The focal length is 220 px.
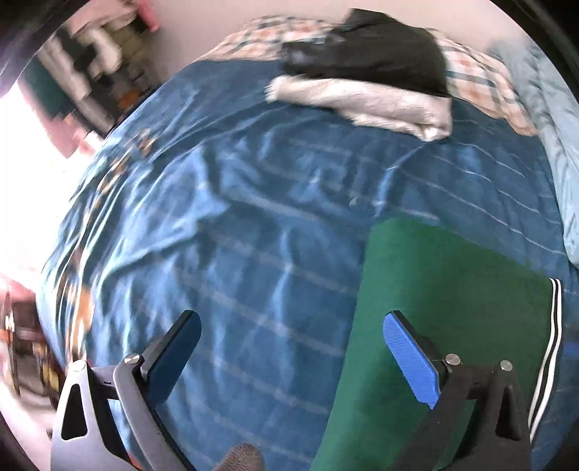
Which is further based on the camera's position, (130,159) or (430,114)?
(130,159)

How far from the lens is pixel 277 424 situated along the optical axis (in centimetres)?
17.1

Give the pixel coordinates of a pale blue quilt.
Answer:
(557, 145)

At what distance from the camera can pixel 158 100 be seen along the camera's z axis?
435 mm

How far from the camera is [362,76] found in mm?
268

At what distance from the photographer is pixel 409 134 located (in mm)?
299

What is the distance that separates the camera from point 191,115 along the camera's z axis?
379mm

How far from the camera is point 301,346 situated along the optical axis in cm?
20.4

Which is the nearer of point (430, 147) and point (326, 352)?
point (326, 352)

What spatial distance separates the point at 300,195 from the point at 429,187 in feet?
0.595

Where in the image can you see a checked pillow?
(481, 83)

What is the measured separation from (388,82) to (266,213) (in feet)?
0.940

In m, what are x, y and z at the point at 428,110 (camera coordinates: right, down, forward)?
(0.214, -0.207, 0.250)

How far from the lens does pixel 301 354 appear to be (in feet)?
0.658

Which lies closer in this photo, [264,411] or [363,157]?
[264,411]

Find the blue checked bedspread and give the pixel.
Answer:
[253, 217]

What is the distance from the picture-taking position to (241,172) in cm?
29.4

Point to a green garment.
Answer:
[445, 315]

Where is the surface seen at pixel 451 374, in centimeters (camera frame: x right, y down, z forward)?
(5.6, 4.6, 5.2)

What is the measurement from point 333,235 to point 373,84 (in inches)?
10.25

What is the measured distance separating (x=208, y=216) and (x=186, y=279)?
86 millimetres
